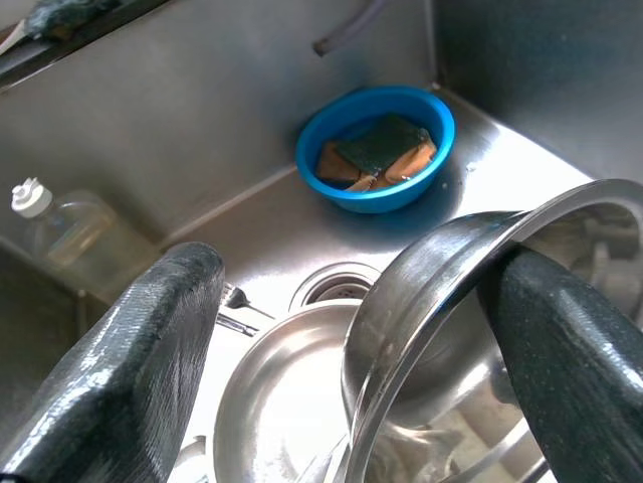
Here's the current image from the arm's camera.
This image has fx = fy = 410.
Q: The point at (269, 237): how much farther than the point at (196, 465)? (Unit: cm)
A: 12.0 centimetres
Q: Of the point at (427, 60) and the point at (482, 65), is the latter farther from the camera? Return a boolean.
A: false
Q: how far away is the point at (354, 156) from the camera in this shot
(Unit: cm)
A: 43.5 centimetres
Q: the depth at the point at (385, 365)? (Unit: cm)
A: 8.4 centimetres
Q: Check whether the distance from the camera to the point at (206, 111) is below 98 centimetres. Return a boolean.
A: true
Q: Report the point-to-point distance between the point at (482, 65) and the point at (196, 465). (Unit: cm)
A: 45.4 centimetres
